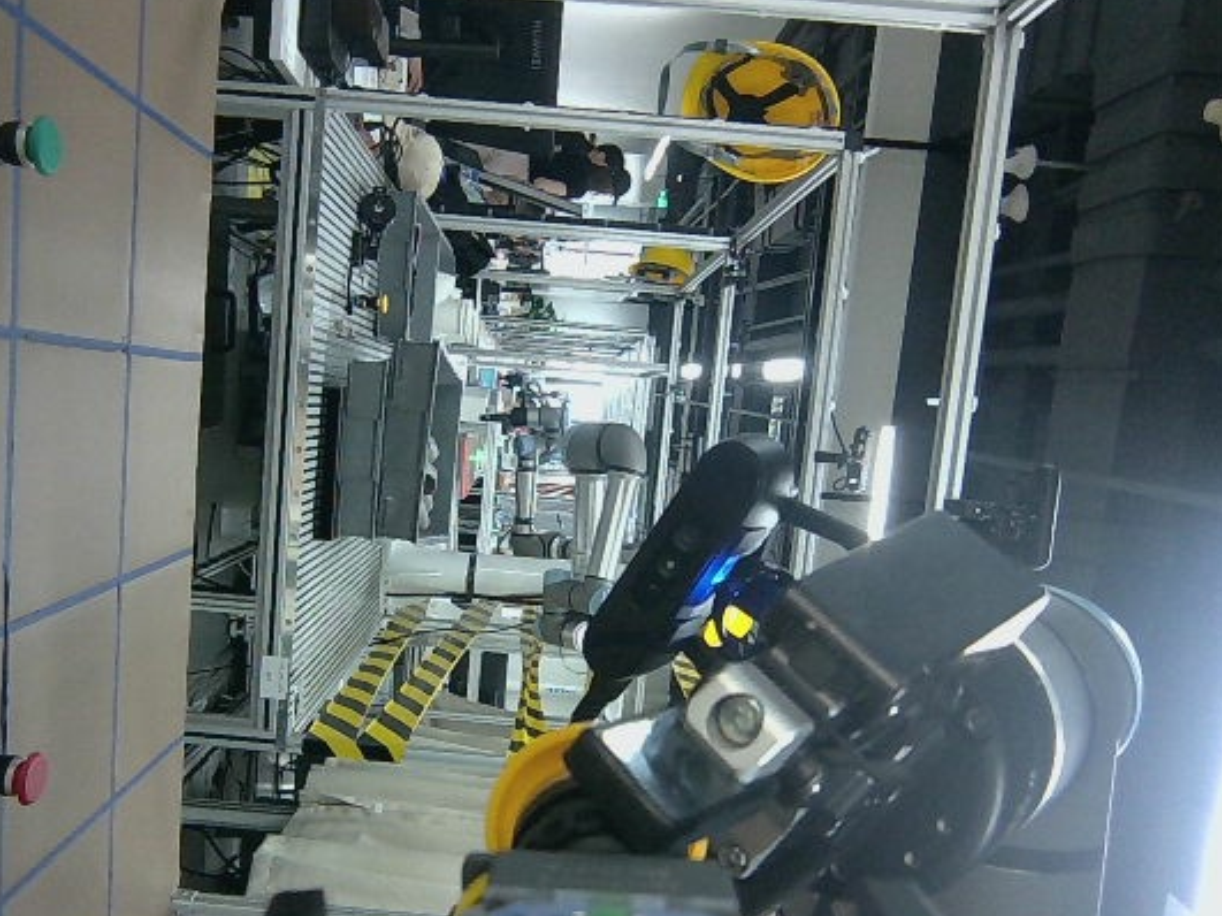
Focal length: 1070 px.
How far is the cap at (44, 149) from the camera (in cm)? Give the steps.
Physical span ≈ 3.7 cm
Opposite edges: (44, 116), (44, 173)
Apparent span = 173 - 116 = 57 px
Distance from the camera = focal length * physical span / apparent span = 1070 * 3.7 / 57 = 69.5 cm
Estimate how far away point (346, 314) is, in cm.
228.2
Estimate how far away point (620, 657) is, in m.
0.347
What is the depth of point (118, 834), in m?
1.180
